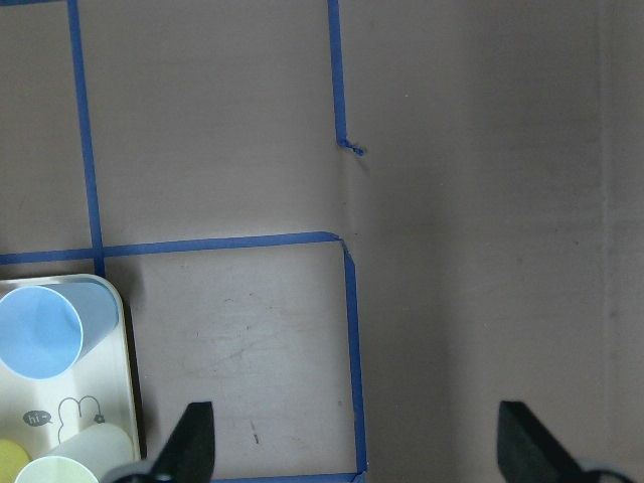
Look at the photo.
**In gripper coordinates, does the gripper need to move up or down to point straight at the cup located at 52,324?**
Move down.

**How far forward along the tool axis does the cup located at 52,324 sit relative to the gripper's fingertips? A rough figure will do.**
The cup located at 52,324 is 0.27 metres ahead.

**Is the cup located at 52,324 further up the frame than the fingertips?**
Yes.

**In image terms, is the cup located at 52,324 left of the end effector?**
yes

